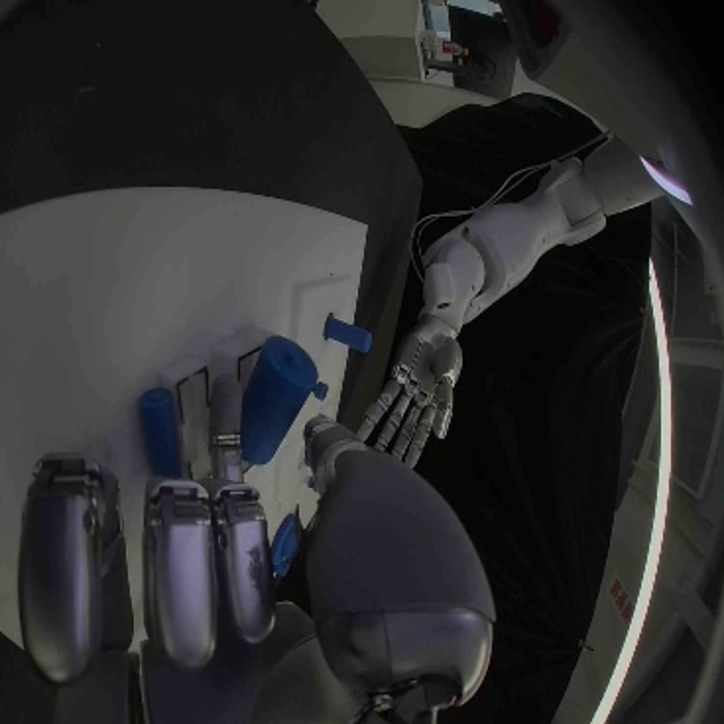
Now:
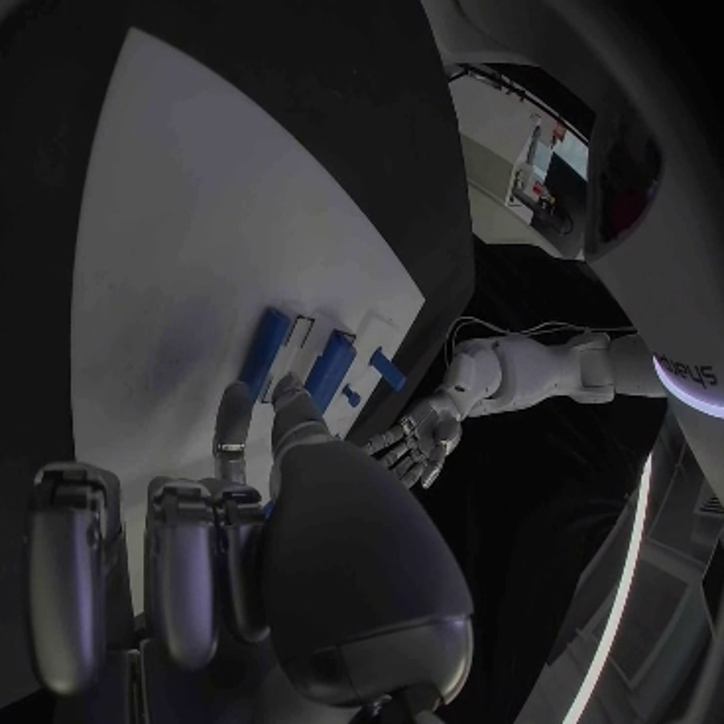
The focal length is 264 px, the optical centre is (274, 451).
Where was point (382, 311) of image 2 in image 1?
[314, 275]
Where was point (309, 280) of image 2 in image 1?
[183, 326]
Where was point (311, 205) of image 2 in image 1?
[128, 247]
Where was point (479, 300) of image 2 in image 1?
[431, 188]
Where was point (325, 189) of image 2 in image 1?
[138, 212]
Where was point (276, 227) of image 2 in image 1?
[91, 317]
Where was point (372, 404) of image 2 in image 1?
[354, 366]
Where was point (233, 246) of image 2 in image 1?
[50, 390]
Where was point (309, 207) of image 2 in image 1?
[126, 252]
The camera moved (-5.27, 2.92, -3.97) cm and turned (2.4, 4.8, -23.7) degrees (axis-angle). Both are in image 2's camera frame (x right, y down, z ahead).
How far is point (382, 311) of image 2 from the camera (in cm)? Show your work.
Match in image 1: (314, 275)
Lens distortion: too large to triangulate
Estimated depth ≈ 24.7 cm
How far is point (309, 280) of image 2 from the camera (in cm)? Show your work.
Match in image 1: (183, 326)
Lens distortion: too large to triangulate
Estimated depth ≈ 15.3 cm
